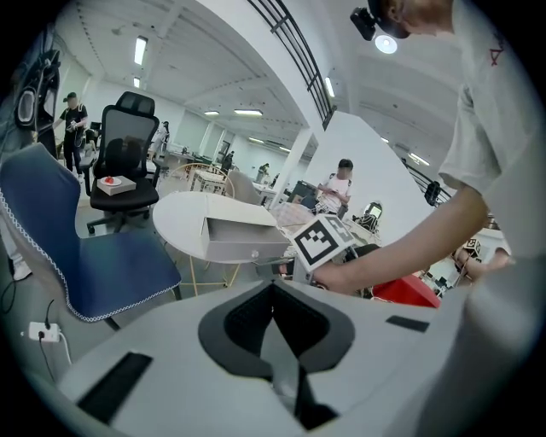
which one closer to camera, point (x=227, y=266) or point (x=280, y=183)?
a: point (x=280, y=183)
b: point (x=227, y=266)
b: point (x=227, y=266)
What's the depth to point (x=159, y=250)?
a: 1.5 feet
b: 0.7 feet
a: 1.5 feet
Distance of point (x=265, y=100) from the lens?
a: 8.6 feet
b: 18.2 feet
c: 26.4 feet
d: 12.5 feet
a: 8.6 feet
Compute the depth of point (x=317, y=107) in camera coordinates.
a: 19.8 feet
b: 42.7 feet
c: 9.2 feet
c: 9.2 feet
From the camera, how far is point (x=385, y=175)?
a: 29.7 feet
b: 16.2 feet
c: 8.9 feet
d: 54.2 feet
c: 8.9 feet
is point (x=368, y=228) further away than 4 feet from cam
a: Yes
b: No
a: Yes
